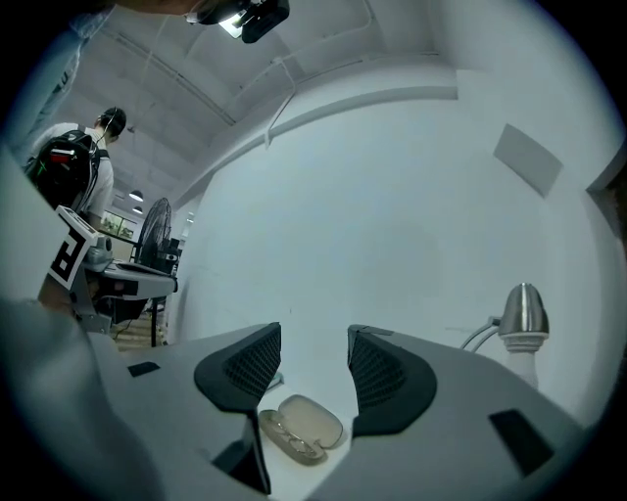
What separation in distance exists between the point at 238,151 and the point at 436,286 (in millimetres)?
1682

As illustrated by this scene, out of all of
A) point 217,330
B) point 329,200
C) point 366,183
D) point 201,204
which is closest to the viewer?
point 366,183

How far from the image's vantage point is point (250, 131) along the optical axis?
1.211 m

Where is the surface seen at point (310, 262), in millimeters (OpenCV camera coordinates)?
(-14, 42, 475)

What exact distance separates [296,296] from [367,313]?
225 millimetres

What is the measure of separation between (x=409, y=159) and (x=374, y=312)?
0.508 metres

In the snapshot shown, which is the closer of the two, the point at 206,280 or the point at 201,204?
the point at 206,280

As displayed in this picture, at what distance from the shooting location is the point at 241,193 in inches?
35.11

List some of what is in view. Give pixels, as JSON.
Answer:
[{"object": "case", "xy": [299, 425]}]

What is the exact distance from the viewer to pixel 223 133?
2.175 m

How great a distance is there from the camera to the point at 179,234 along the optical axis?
3586 mm

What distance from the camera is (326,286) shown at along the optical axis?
423 millimetres

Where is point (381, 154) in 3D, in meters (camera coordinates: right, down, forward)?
(0.254, -0.363, 0.477)

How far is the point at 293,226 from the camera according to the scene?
561 millimetres

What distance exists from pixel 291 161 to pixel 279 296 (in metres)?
0.678

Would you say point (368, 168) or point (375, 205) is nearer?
point (375, 205)

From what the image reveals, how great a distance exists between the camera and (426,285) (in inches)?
11.81

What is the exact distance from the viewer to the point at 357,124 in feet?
1.947
